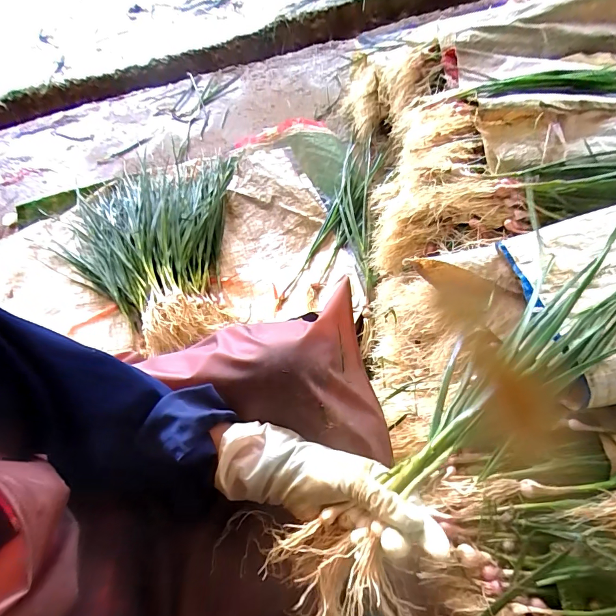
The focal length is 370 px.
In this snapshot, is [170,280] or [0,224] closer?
[170,280]

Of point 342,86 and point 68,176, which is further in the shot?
point 342,86

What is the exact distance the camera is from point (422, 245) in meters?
0.63

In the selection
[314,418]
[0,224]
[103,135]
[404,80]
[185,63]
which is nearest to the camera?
[314,418]

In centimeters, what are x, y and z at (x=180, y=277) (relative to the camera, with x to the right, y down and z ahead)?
(-28.3, -6.7, 82.9)

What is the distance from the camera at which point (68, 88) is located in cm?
128.3

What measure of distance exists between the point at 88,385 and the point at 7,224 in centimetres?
99.8

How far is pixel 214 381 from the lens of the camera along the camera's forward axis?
0.36 metres

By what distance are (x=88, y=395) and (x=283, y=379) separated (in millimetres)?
160

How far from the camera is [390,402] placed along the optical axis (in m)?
0.57

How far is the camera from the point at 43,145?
1172 millimetres

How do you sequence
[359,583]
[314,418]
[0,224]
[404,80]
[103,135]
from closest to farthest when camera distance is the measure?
[359,583] → [314,418] → [404,80] → [0,224] → [103,135]

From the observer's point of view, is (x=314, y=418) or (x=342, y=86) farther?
(x=342, y=86)

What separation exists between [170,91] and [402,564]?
4.539ft

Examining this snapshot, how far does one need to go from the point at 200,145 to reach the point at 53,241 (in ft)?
1.60

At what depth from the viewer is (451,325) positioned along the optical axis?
52.0cm

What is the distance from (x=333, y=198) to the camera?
3.001ft

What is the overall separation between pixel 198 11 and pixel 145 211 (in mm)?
1012

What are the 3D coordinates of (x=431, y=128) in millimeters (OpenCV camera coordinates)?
(237, -345, 716)

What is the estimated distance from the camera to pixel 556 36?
0.88m

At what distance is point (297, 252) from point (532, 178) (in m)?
0.50

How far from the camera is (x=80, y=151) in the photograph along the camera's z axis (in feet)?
3.75

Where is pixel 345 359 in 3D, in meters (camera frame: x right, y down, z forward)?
(0.040, 0.055, 0.400)
